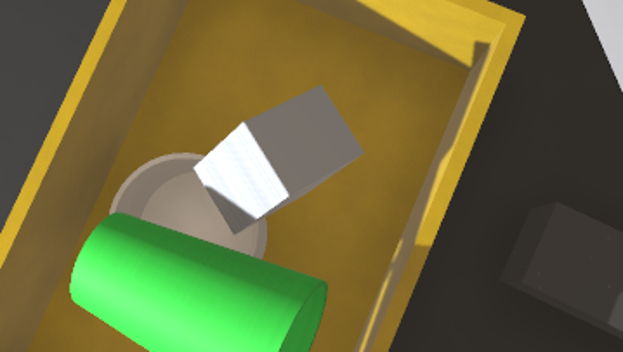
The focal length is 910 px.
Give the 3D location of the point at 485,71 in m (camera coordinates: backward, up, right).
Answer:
(-0.467, 0.053, 0.088)

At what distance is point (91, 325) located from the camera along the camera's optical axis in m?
0.569

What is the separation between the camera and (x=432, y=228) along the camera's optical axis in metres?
0.455

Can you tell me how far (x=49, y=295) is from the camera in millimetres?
564

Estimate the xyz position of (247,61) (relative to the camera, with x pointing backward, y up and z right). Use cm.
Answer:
(-58.3, 7.4, -4.1)

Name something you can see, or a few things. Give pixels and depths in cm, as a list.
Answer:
- cup [202,309]: 42.4 cm
- block [276,158]: 44.2 cm

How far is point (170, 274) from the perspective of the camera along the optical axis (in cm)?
43.4

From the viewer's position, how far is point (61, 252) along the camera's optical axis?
0.549 meters

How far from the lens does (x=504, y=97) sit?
0.581 meters

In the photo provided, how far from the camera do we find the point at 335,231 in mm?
572

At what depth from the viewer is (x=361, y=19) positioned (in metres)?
0.566
